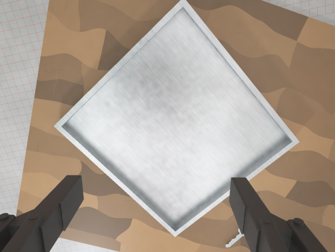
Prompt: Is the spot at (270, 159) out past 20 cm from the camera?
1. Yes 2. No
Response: 1. Yes

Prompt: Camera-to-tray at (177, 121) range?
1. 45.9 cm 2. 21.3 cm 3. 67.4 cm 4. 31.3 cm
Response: 4. 31.3 cm

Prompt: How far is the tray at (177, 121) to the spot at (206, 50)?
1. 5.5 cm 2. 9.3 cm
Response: 2. 9.3 cm

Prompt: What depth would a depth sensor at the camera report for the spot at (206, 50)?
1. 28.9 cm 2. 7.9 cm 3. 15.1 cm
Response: 1. 28.9 cm

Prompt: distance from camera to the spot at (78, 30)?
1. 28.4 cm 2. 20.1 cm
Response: 1. 28.4 cm

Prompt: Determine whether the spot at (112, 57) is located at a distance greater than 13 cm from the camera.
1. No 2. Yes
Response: 2. Yes

